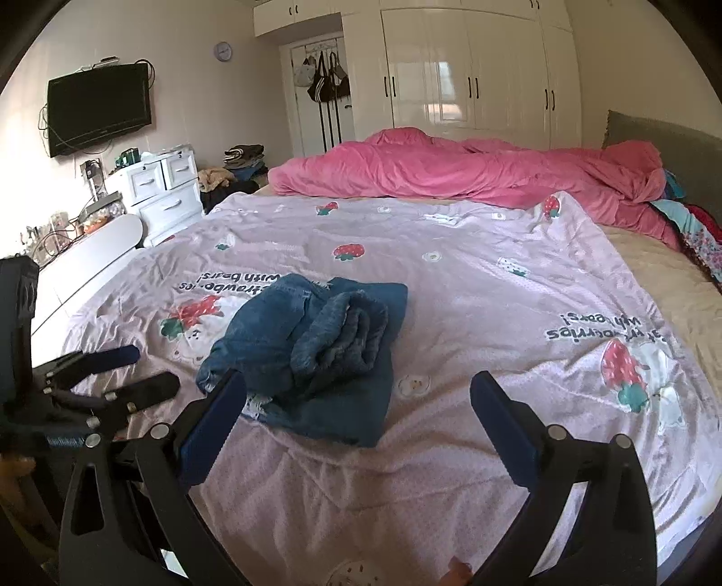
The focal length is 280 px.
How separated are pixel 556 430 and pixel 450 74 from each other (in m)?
2.899

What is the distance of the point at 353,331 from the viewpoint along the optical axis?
10.57 inches

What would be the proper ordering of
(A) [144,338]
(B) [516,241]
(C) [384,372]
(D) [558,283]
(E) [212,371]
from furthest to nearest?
(B) [516,241], (D) [558,283], (A) [144,338], (C) [384,372], (E) [212,371]

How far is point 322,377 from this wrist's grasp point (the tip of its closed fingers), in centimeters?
11.9

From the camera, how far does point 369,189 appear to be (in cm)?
83.9

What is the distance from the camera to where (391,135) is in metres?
1.435

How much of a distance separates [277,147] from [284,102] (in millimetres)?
680

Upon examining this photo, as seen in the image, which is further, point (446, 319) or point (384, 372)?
point (446, 319)

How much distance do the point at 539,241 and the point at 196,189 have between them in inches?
71.36

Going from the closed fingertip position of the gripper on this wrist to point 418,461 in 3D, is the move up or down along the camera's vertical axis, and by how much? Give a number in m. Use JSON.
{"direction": "down", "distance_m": 0.090}

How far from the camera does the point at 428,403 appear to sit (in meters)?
0.230

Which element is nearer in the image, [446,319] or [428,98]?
[446,319]

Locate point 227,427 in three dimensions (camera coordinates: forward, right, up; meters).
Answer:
(0.084, -0.048, -0.047)

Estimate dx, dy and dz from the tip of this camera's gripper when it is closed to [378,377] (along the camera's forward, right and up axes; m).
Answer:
(0.116, 0.017, -0.038)

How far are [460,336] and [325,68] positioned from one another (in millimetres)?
3543

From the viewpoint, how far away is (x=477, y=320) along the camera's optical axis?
324 mm

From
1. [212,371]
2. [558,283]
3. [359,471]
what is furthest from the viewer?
[558,283]

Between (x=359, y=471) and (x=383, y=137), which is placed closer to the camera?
(x=359, y=471)

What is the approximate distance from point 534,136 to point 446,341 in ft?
9.348

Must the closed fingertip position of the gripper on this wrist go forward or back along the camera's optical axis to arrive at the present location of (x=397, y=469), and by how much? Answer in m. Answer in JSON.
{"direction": "forward", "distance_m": 0.049}

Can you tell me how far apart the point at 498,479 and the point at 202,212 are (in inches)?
75.67

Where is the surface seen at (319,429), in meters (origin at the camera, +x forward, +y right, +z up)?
(0.203, -0.032, -0.107)

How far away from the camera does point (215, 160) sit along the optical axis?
196.9 cm

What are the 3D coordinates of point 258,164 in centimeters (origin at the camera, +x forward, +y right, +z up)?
(217.2, -90.2, 119.1)

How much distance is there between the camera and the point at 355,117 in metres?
2.351

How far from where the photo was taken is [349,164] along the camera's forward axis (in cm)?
82.1

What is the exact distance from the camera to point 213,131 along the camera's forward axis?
184.7 cm
